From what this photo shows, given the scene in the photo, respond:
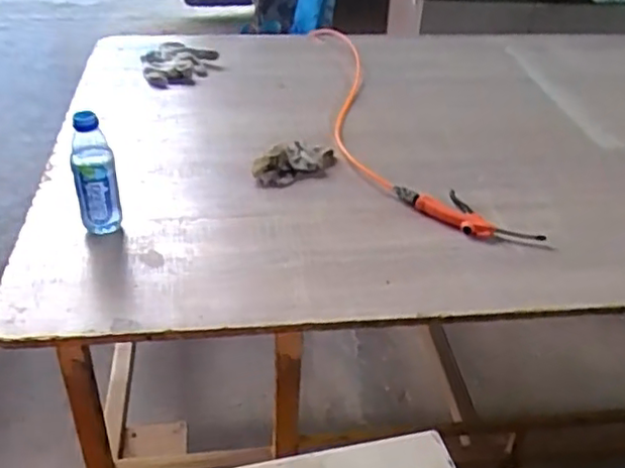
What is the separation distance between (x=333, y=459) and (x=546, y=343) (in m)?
1.453

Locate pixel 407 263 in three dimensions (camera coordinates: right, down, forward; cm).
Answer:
(15.5, 4.9, 108.6)

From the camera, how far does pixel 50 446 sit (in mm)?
1725

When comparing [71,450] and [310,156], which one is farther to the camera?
[71,450]

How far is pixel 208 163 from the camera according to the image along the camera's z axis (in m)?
1.319

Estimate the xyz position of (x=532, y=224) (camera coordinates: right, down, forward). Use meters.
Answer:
(0.416, -0.018, 1.254)

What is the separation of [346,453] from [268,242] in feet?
1.424

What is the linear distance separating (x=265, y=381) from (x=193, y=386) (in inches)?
7.88

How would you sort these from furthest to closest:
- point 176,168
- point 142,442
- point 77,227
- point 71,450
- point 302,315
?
point 71,450 > point 142,442 > point 176,168 > point 77,227 > point 302,315

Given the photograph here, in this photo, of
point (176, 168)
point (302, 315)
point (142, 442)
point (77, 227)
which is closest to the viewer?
point (302, 315)

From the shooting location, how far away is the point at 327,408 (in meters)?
1.819

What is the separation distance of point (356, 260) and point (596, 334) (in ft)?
4.017

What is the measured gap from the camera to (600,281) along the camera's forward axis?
103.9cm

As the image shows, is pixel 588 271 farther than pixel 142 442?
No

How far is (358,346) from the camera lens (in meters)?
1.815

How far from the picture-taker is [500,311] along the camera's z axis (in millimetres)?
1004

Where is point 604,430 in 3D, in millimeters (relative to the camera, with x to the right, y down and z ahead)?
(614, 413, 1396)

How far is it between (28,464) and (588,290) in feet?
4.721

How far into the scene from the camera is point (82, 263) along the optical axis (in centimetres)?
106.8

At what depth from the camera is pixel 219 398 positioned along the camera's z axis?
1824mm

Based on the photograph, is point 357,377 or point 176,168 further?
point 357,377

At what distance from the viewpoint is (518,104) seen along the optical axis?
60.37 inches

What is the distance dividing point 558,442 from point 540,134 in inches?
25.82
